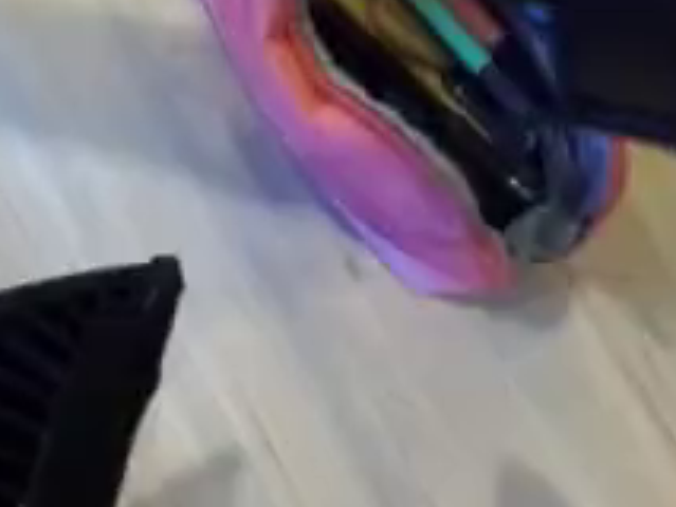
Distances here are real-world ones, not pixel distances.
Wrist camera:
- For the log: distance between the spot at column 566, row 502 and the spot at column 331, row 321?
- 118 mm
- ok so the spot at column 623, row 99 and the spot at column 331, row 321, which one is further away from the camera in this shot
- the spot at column 331, row 321
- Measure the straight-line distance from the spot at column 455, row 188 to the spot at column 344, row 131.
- 44 mm
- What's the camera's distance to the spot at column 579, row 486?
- 465 mm
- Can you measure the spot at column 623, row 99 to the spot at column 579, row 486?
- 245 mm
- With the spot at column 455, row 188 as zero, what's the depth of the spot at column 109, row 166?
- 69 mm
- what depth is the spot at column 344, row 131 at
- 406 mm
